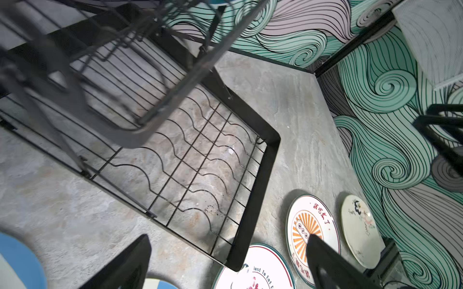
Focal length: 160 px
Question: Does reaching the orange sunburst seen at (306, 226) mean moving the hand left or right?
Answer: right

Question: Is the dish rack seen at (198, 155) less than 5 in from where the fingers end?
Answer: no

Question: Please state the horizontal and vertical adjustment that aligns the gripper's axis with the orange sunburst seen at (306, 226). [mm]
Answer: 204 mm to the right, 276 mm down

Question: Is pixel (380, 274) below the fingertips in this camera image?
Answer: yes

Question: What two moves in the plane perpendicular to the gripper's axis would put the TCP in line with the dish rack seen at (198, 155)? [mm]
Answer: 61 mm to the left, 77 mm down

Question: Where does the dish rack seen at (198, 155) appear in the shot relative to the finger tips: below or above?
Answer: above

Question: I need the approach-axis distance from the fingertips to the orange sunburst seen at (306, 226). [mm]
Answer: 229 mm

